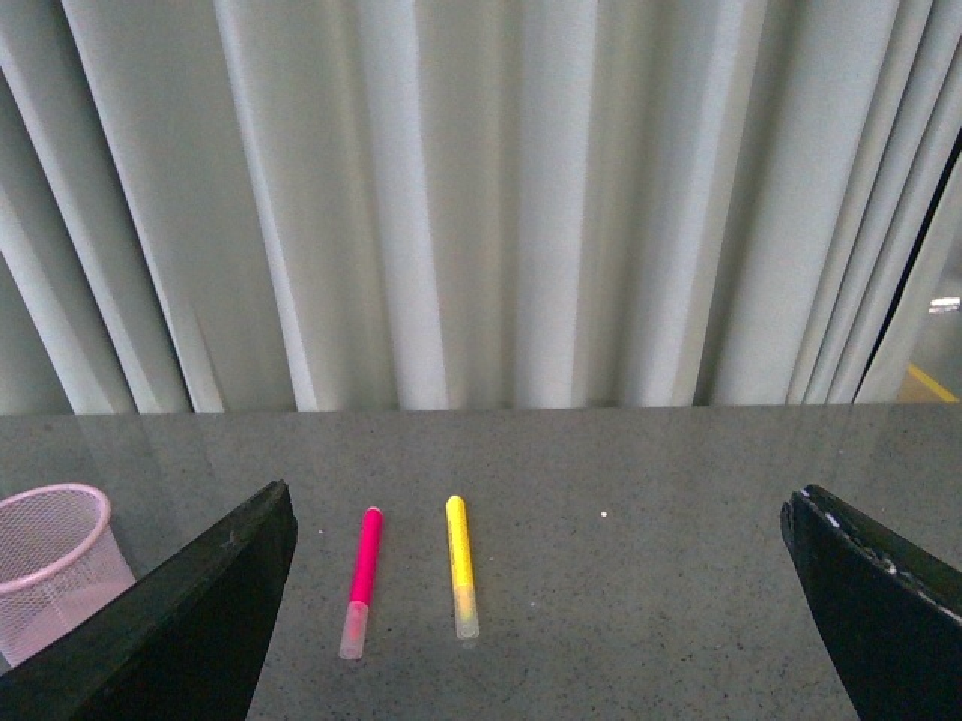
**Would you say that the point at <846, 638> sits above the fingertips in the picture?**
no

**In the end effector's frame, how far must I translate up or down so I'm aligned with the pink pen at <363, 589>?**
down 28.9 centimetres

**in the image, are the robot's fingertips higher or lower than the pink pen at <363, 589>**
higher

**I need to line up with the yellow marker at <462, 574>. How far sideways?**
left 2.4 centimetres

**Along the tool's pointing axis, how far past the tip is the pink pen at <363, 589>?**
22.0 centimetres

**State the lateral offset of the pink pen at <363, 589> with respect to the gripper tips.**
left 9.5 centimetres

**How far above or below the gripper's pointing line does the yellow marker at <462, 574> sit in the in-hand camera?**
down 29.0 centimetres

